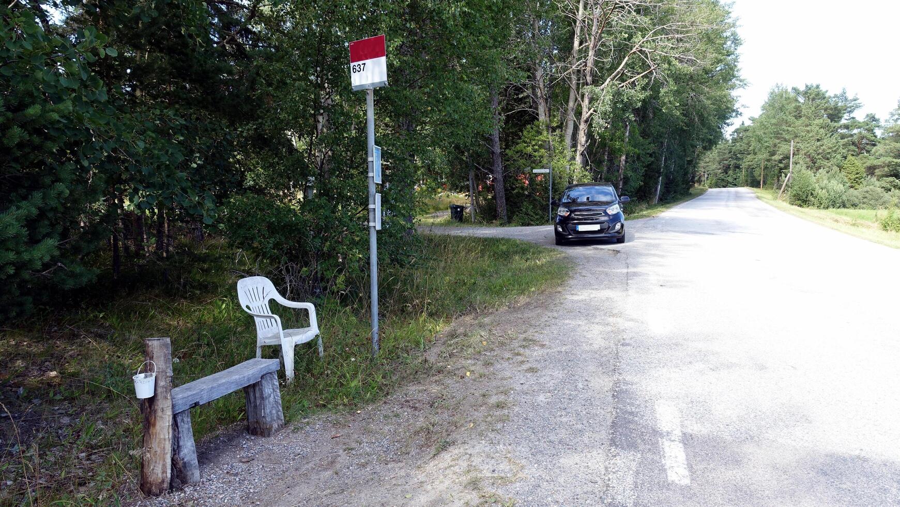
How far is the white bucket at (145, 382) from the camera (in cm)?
316.6
